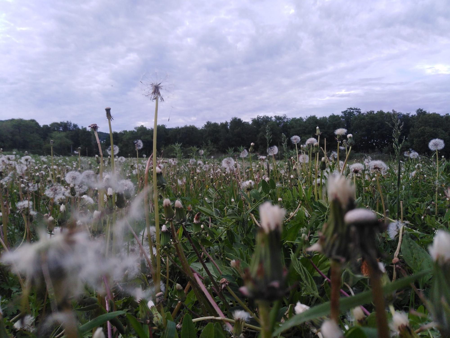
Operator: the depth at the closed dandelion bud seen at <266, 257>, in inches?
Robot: Maybe 3.5 inches.
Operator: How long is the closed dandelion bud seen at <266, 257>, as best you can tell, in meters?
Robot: About 0.026 meters.
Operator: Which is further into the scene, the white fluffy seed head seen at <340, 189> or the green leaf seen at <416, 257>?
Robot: the green leaf
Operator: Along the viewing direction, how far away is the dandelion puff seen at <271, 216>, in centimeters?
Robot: 8.6 centimeters.
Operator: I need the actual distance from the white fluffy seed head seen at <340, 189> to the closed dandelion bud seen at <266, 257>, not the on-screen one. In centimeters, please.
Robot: approx 2.7 centimeters
